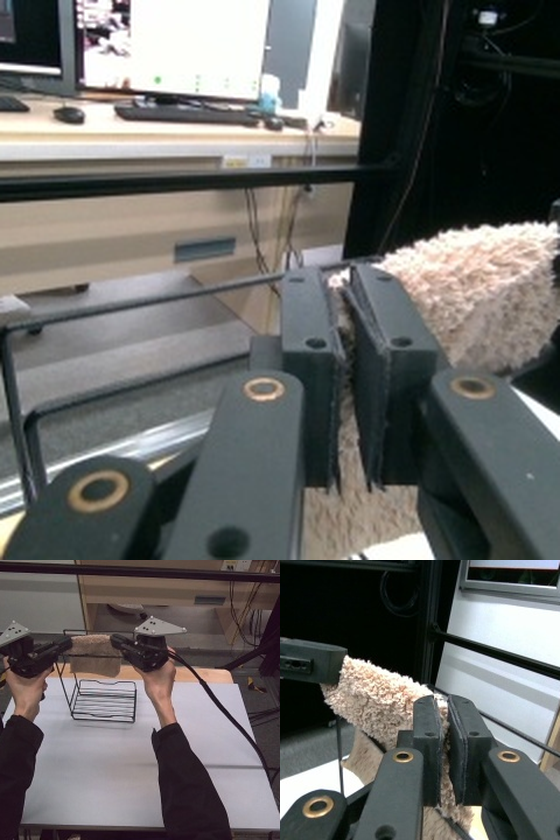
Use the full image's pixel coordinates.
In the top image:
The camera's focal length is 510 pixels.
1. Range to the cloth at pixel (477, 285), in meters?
0.157
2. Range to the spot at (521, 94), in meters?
1.329
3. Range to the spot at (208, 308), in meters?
2.002
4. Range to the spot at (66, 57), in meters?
1.464
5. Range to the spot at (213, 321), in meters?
1.931
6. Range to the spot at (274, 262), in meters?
1.747
